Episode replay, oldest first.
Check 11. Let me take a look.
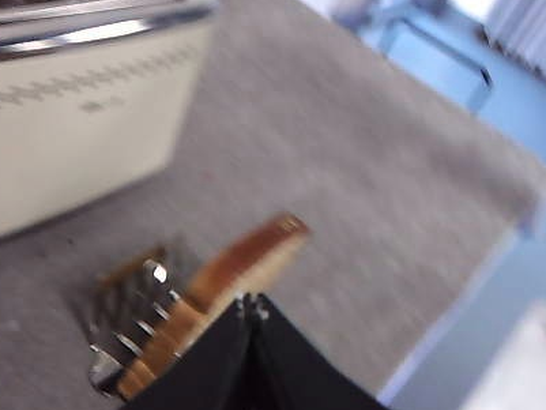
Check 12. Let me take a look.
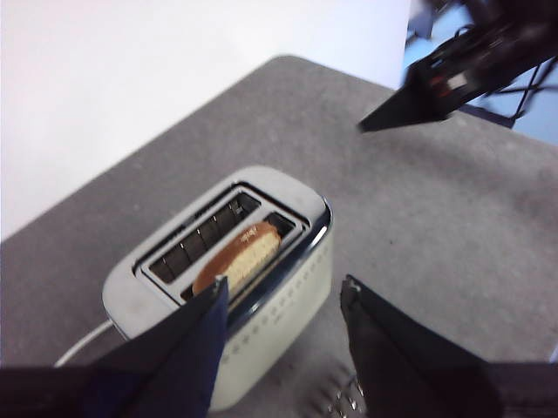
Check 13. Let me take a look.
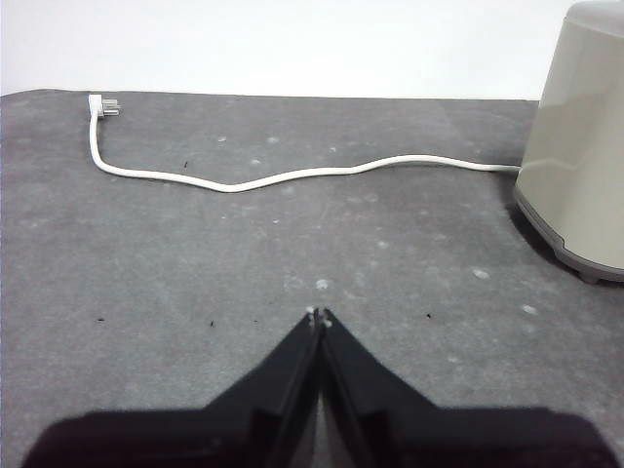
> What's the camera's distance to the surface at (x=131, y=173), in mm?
459
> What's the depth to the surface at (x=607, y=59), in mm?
283
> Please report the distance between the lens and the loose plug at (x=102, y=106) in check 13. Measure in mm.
596
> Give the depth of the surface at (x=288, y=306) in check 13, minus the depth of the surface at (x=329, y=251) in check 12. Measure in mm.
-162
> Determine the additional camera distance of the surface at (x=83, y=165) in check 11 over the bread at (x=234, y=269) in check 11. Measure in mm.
129
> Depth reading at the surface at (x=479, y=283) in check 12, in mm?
577
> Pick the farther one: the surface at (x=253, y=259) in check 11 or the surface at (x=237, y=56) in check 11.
surface at (x=237, y=56) in check 11
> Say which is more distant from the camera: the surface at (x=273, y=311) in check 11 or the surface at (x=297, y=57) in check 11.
surface at (x=297, y=57) in check 11
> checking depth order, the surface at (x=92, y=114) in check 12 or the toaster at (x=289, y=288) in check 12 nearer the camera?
toaster at (x=289, y=288) in check 12
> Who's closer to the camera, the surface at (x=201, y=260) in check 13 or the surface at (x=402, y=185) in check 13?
surface at (x=201, y=260) in check 13
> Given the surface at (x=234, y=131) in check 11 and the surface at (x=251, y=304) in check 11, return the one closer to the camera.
surface at (x=251, y=304) in check 11
